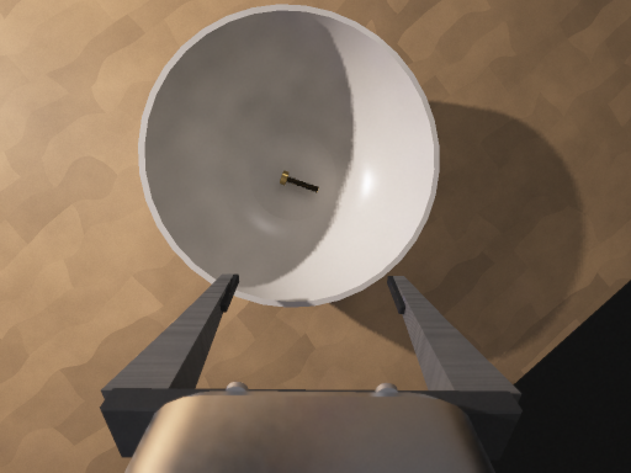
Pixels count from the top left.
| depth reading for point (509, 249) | 0.228 m. |
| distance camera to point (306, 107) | 0.199 m. |
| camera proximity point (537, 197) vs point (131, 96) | Point (131, 96). |
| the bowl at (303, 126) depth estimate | 0.204 m. |
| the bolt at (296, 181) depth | 0.199 m. |
